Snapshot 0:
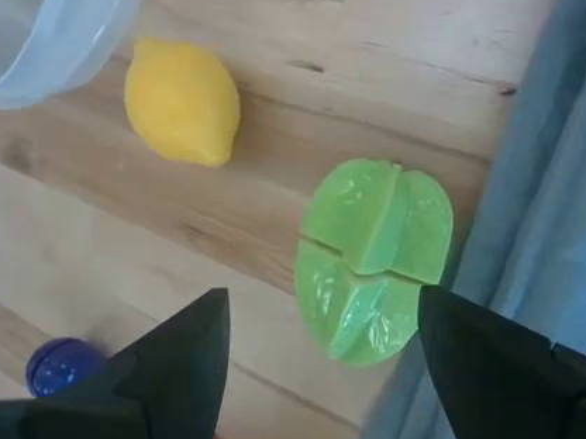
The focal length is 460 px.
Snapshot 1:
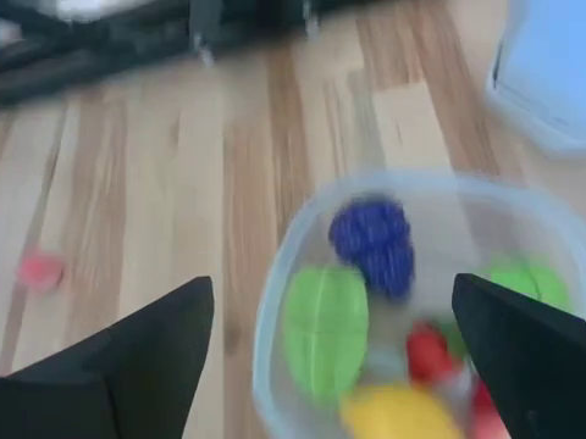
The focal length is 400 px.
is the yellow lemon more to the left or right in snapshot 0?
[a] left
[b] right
a
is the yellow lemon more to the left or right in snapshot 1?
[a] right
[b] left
a
